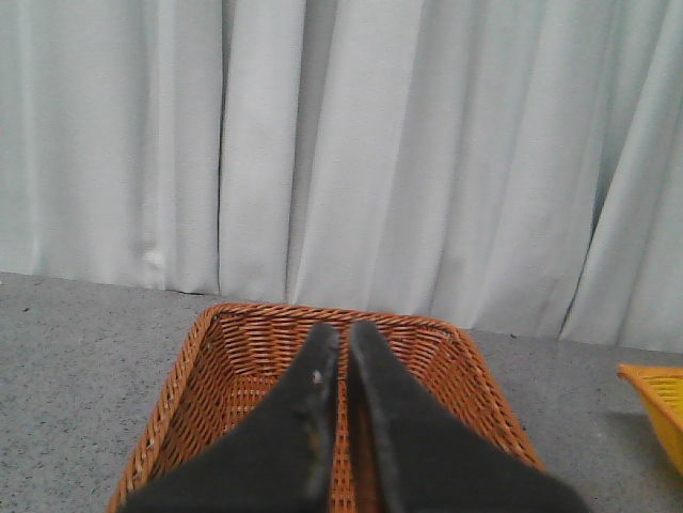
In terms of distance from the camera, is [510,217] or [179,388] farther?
[510,217]

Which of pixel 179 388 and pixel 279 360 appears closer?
pixel 179 388

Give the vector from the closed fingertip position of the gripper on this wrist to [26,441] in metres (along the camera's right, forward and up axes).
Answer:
(-0.229, 0.269, -0.117)

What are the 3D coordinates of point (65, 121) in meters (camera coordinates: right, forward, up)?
(-0.304, 0.584, 0.125)

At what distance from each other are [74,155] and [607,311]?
2.162 feet

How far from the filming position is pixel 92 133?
58.9 cm

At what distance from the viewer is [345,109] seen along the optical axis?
0.576 metres

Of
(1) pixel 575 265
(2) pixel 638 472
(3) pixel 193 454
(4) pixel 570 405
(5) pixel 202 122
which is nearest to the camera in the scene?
(3) pixel 193 454

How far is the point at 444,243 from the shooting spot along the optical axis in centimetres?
63.9

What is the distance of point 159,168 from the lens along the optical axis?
0.590 metres

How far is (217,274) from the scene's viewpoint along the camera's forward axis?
640 mm

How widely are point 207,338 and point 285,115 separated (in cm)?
25.5

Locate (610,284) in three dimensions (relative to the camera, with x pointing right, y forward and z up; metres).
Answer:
(0.325, 0.641, -0.060)

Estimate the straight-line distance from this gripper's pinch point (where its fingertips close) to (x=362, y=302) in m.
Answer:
0.543

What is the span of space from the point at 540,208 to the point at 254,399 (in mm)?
370

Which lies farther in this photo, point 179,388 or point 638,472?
point 638,472

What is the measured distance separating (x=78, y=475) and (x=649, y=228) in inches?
24.84

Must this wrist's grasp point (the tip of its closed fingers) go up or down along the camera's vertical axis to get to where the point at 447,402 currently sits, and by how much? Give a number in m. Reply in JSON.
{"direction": "down", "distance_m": 0.107}

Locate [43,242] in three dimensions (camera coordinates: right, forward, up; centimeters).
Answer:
(-35.3, 62.6, -0.8)

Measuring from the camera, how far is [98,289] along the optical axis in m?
0.629

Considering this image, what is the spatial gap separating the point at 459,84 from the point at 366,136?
0.117 metres

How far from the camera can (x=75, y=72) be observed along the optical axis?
568 mm

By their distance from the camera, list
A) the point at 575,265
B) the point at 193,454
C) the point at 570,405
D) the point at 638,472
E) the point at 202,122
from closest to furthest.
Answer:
the point at 193,454 < the point at 638,472 < the point at 570,405 < the point at 202,122 < the point at 575,265

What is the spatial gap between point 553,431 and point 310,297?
305mm

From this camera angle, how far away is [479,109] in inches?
24.06

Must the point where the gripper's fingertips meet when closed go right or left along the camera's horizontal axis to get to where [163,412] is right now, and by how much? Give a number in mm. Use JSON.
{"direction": "left", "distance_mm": 113}

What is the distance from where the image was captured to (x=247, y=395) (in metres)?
0.445
